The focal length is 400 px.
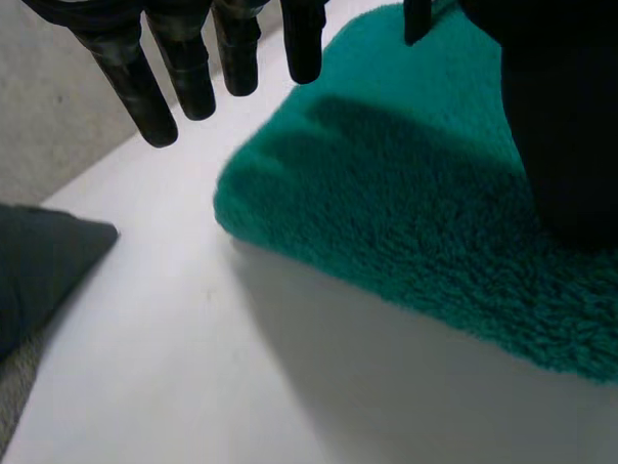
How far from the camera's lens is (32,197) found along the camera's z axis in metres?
0.62

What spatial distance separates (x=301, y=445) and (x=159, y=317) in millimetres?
119

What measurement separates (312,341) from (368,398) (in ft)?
0.11

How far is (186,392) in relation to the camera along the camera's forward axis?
0.560 feet

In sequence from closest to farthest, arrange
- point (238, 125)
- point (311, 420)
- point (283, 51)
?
1. point (311, 420)
2. point (238, 125)
3. point (283, 51)

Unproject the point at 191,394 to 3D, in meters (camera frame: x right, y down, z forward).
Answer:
(-0.049, 0.068, 0.169)

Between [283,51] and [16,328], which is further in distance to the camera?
[283,51]

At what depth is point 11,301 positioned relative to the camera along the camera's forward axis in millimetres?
228

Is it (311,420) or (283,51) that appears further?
(283,51)

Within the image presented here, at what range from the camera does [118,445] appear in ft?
0.54

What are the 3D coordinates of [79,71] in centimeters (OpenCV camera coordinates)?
(-33.1, -23.2, 58.0)

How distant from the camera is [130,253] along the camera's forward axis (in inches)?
11.72

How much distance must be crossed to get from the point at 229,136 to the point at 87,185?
27.7 centimetres

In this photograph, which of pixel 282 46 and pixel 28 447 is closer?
pixel 28 447

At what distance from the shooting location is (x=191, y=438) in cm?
15.1

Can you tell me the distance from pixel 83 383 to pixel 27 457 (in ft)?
0.12

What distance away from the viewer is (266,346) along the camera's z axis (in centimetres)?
17.2

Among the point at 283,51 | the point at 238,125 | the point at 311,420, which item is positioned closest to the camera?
the point at 311,420

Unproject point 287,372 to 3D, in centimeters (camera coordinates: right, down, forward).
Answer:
(-0.9, 5.5, 15.8)

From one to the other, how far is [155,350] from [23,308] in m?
0.10

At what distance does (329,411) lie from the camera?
0.14m

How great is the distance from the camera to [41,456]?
18.5cm

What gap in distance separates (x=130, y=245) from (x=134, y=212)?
0.195ft
